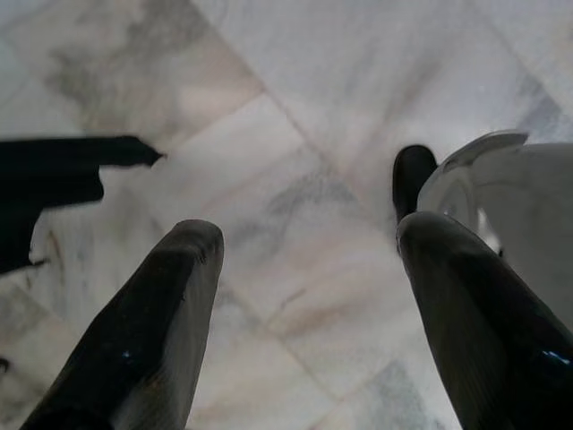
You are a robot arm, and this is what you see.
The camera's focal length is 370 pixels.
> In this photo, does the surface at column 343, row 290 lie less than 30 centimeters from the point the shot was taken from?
no
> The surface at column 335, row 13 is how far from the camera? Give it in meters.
about 0.583 meters
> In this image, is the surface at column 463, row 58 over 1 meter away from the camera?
no
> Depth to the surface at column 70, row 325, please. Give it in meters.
about 0.739 meters
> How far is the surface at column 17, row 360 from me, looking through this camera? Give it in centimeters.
about 78.3 centimeters
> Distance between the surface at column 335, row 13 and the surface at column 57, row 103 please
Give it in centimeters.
about 52.5 centimeters
